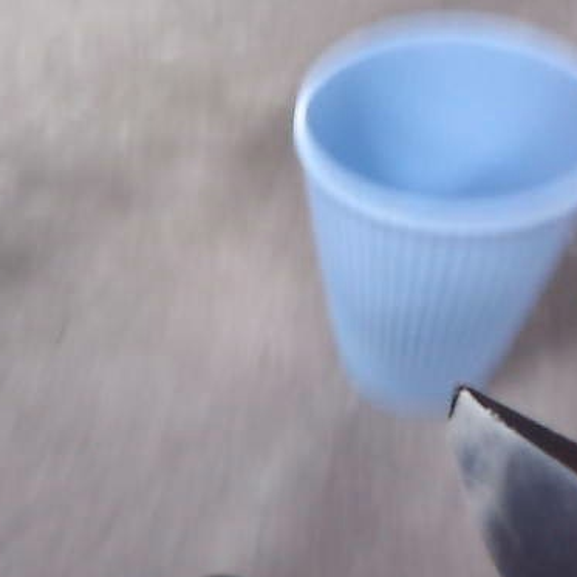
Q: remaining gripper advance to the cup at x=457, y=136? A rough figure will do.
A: 11 cm.
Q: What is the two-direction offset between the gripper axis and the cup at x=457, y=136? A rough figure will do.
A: Right 8 cm and up 3 cm.
